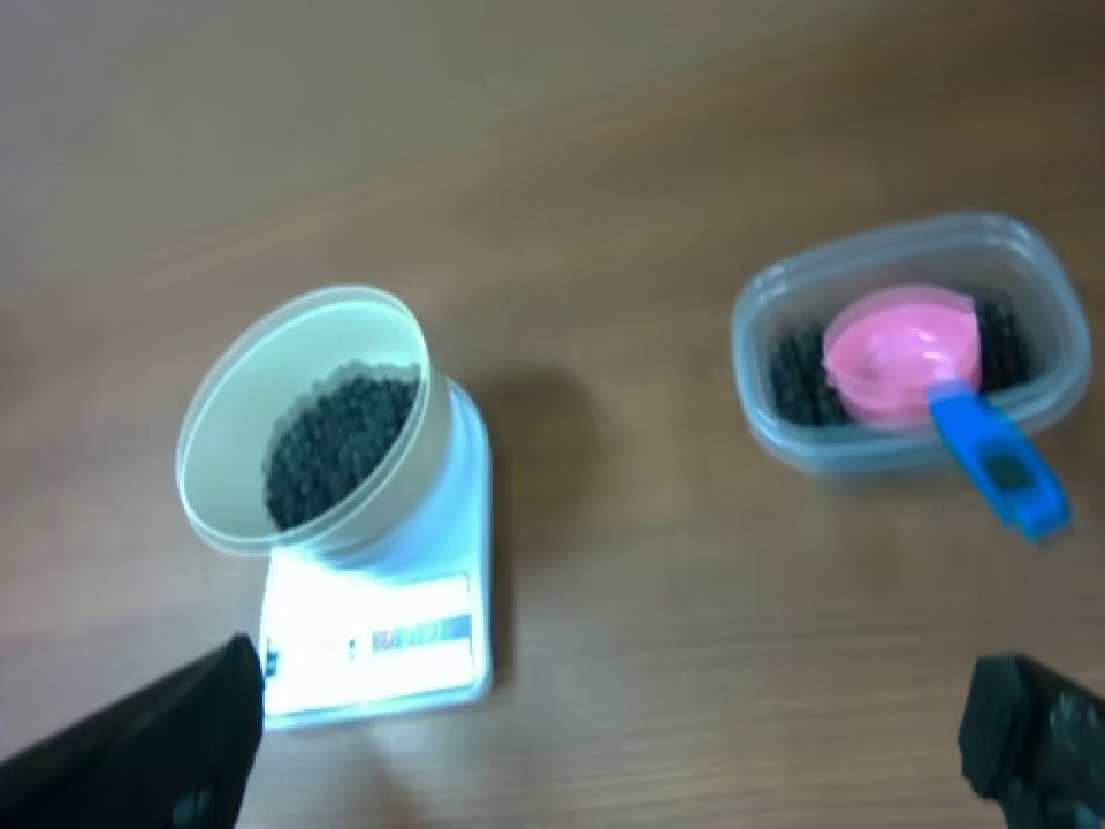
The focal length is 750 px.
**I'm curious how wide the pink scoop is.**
I'd estimate 7.3cm.

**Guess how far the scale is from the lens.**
Roughly 43.7cm.

